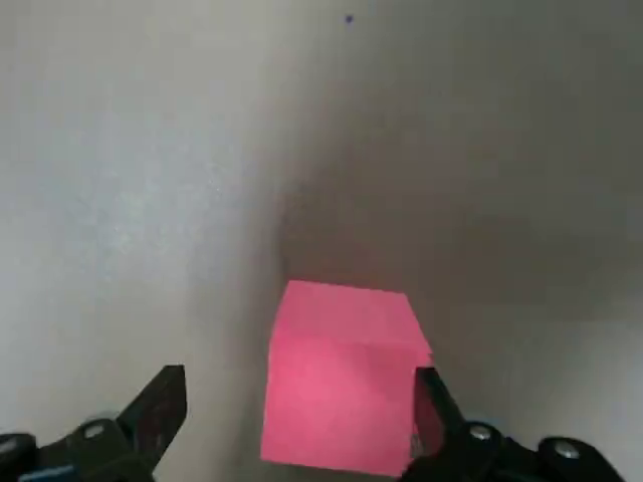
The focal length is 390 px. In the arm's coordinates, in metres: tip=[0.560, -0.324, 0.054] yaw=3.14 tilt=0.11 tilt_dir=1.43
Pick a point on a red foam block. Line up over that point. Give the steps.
Red foam block: pixel (344, 375)
Spot straight below the gripper: (302, 372)
Gap right in the image ≈ 0.016 m
Gap up in the image ≈ 0.003 m
Image right, in the arm's axes = (cos(yaw), sin(yaw)) = (cos(3.14), sin(3.14)) = (-1.000, 0.002)
Image up, in the arm's axes = (-sin(yaw), cos(yaw)) = (-0.002, -1.000)
Move = gap right * image right + gap up * image up = 0.016 * (-1.000, 0.002) + 0.003 * (-0.002, -1.000) = (-0.016, -0.003) m
New position = tip + move = (0.560, -0.324) + (-0.016, -0.003) = (0.544, -0.327) m
Length of the move = sqrt((-0.016)^2 + (-0.003)^2) = 0.016 m
Lined up before the move (within 0.02 m)? 0.016 < 0.02, so yes
